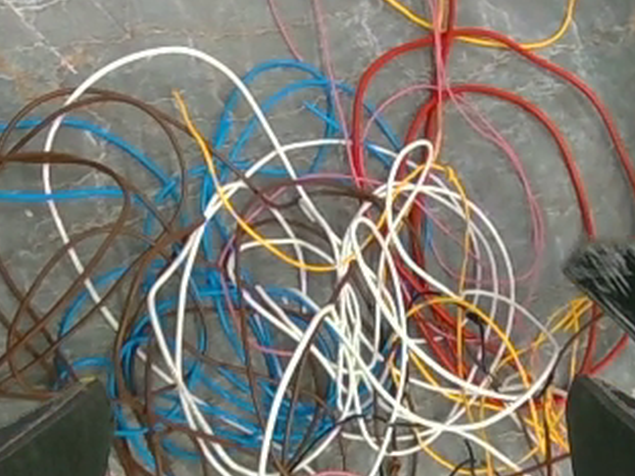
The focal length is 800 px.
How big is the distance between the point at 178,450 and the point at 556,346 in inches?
8.03

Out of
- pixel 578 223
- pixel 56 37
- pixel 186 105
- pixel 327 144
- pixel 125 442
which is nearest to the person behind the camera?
pixel 125 442

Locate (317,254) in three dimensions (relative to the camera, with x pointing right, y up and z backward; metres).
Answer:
(0.000, -0.007, -0.332)

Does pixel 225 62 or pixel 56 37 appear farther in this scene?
pixel 225 62

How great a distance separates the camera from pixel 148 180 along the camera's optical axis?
1.003 ft

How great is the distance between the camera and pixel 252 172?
12.30 inches

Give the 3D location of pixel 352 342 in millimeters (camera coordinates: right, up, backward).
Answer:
(14, -42, -319)

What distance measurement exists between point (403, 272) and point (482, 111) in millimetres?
107

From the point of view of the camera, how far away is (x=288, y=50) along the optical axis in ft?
1.158

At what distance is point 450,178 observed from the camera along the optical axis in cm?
37.9

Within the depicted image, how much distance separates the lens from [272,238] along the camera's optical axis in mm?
326

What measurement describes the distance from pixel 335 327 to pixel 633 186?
0.243 meters

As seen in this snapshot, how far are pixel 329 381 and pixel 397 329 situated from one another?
3.4 centimetres

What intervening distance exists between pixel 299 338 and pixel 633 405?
0.562 ft

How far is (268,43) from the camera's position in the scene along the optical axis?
34.8 cm

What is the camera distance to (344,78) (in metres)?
0.364

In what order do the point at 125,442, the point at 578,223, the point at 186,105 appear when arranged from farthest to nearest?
1. the point at 578,223
2. the point at 186,105
3. the point at 125,442

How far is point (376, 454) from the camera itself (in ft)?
1.072

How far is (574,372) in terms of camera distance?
1.305 ft

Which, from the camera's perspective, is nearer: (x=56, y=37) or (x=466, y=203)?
(x=56, y=37)

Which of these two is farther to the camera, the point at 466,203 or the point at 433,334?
the point at 466,203

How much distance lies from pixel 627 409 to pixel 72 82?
241mm

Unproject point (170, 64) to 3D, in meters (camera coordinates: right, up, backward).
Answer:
(-0.057, 0.067, -0.322)
